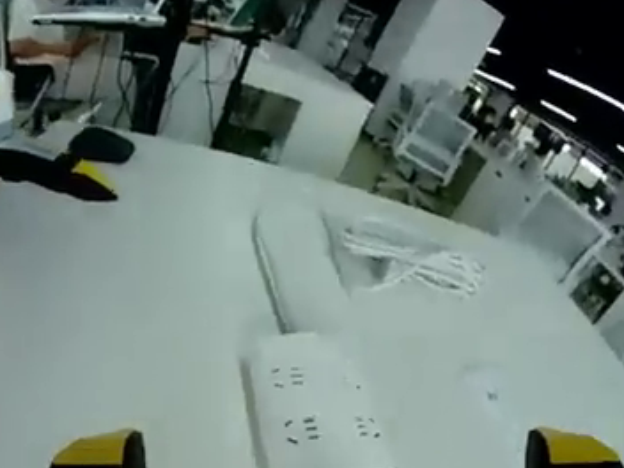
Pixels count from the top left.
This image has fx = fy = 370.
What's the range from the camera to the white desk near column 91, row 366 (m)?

0.220 m

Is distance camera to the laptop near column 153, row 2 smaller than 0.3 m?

no

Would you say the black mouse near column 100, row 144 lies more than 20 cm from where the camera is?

yes

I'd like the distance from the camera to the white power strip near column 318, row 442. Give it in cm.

21.1 cm

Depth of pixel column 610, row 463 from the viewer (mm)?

60 mm

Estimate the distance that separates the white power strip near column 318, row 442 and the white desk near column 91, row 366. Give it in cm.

16.7 cm

